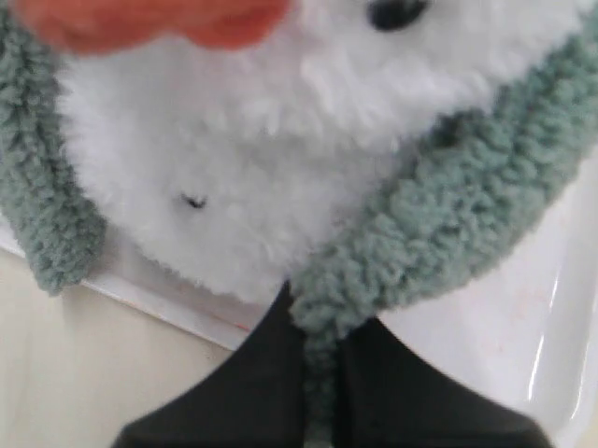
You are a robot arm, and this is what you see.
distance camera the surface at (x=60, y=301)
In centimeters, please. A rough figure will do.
Roughly 18 centimeters from the viewpoint.

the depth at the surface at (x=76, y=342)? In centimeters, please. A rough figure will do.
That's 18 centimeters.

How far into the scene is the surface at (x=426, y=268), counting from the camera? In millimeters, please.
Close to 89 millimeters.

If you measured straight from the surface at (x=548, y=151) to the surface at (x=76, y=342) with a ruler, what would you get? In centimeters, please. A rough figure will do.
The distance is about 17 centimeters.

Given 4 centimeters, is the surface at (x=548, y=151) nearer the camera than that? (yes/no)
no

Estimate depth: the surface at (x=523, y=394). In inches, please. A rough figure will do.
Somewhere near 7 inches.

